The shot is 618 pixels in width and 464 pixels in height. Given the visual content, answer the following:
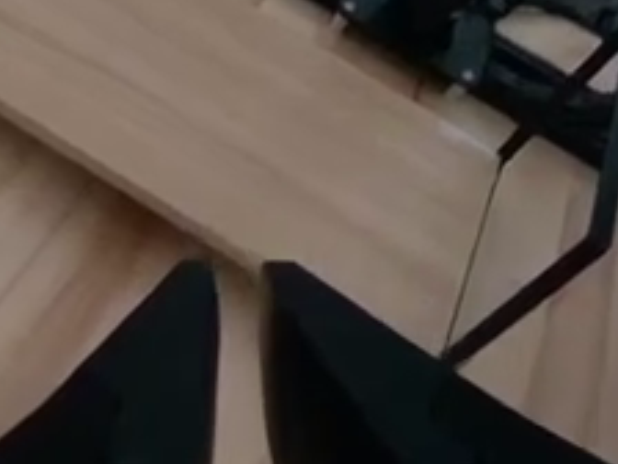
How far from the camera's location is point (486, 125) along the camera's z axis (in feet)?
2.374

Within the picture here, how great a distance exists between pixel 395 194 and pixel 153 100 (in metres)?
0.164

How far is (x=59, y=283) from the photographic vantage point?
485mm

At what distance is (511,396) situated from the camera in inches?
23.15

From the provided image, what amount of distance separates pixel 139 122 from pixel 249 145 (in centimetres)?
7.0

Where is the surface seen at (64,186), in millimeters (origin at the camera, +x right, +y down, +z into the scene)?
(-147, -27, 522)

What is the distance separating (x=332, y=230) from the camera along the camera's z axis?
0.536m

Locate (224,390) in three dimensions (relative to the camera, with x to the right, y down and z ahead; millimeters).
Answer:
(-48, 86, 496)

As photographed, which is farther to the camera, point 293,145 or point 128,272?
point 293,145

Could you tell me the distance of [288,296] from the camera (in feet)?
0.315

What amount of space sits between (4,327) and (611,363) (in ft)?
1.334

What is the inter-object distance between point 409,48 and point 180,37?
0.219 m

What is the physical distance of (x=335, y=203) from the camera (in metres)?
0.551

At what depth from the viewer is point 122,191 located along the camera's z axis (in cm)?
53.9

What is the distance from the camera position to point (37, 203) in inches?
19.94

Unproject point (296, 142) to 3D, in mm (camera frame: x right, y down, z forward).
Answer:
(-10, -57, 566)

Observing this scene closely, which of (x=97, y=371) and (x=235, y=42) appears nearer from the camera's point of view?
(x=97, y=371)

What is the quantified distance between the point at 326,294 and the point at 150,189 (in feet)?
1.344

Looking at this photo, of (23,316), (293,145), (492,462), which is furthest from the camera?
(293,145)

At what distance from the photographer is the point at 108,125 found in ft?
1.658

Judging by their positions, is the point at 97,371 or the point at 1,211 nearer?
the point at 97,371

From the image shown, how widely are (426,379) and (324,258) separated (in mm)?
445

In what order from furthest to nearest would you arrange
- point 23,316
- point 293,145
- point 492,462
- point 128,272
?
point 293,145 > point 128,272 > point 23,316 > point 492,462
